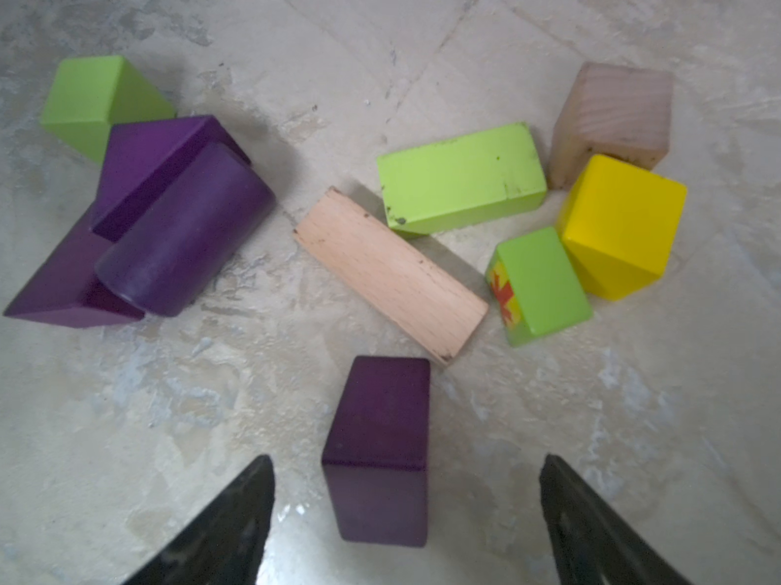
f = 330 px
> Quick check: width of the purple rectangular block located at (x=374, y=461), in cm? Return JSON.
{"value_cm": 2.9}
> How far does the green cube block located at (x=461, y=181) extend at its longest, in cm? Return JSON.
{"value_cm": 6.0}
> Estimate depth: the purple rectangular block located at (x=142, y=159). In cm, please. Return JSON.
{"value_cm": 12.2}
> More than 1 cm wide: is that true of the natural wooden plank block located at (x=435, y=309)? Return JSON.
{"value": true}
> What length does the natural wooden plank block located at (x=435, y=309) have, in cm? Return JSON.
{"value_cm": 7.4}
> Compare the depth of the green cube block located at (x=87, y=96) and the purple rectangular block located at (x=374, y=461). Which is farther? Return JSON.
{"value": "green cube block"}
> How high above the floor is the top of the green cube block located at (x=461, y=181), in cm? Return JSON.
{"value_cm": 1.6}
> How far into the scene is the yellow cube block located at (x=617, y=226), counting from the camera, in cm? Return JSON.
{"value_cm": 10.0}
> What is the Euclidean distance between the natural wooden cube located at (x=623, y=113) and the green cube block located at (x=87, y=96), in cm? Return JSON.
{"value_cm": 20.0}
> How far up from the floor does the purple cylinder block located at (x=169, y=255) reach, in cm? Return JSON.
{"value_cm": 3.0}
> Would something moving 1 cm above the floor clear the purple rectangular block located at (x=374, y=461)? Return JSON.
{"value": false}
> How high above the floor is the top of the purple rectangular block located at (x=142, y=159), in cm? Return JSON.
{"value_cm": 3.0}
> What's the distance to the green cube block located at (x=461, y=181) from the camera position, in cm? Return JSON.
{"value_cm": 12.4}
